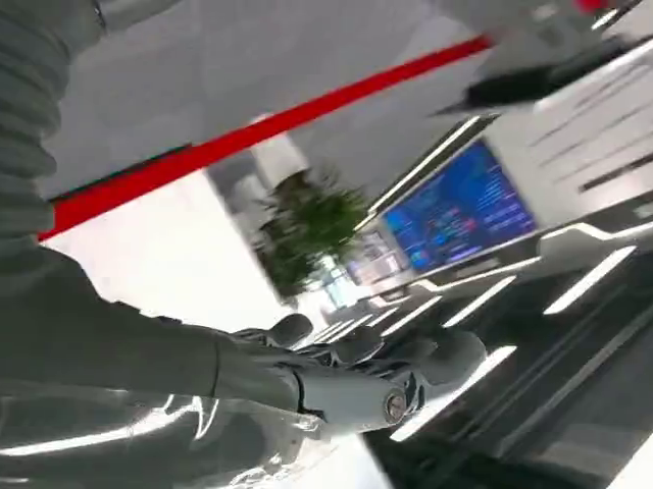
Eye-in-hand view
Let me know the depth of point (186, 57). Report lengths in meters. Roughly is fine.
1.93 meters
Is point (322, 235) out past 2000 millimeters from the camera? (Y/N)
Y
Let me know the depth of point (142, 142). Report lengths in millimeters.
2386 millimeters
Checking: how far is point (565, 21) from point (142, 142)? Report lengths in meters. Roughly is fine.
2.08 meters
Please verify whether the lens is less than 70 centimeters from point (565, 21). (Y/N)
N
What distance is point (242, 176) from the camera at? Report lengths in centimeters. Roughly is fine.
366 centimeters
